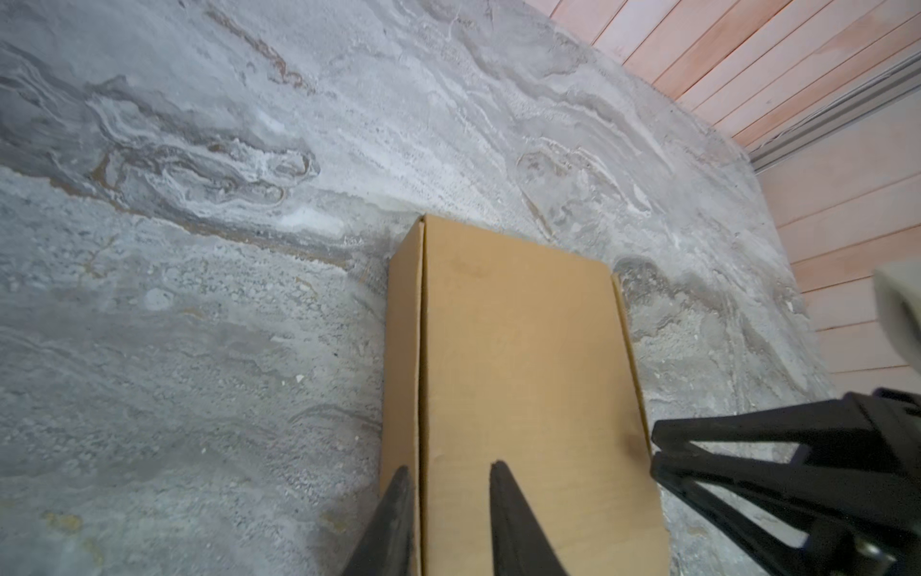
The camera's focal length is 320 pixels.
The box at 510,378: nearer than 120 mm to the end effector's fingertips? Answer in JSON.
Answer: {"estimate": true}
